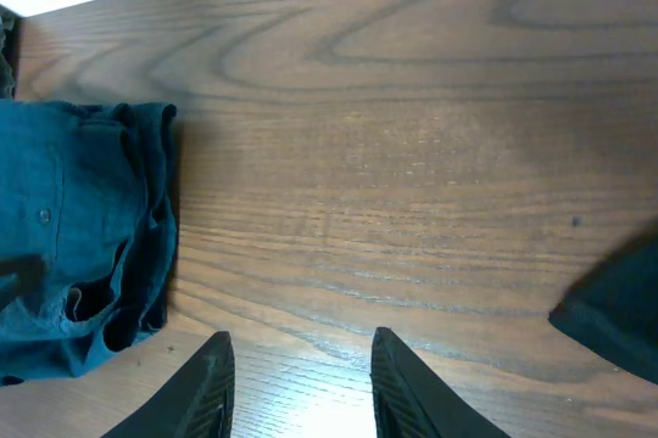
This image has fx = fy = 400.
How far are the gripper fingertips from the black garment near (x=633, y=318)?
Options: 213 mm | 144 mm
213 mm
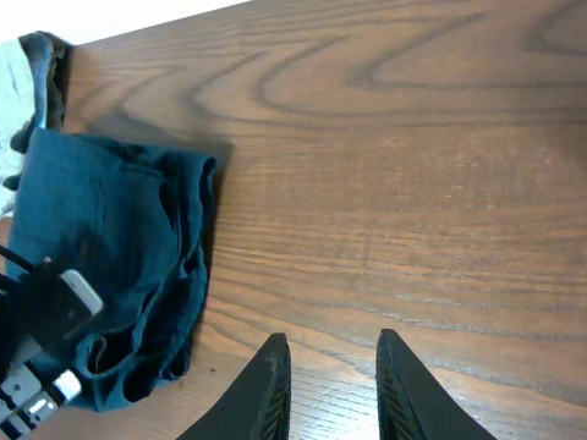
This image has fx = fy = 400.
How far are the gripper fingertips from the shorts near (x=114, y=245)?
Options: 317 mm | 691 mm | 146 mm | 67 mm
317 mm
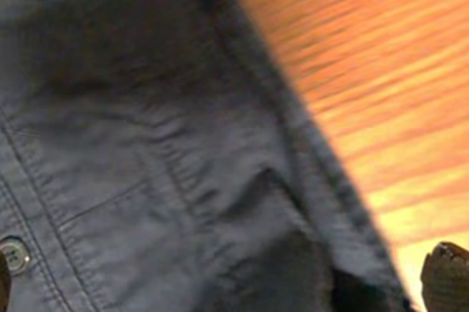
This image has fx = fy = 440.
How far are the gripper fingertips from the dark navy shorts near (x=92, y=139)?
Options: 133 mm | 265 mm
133 mm
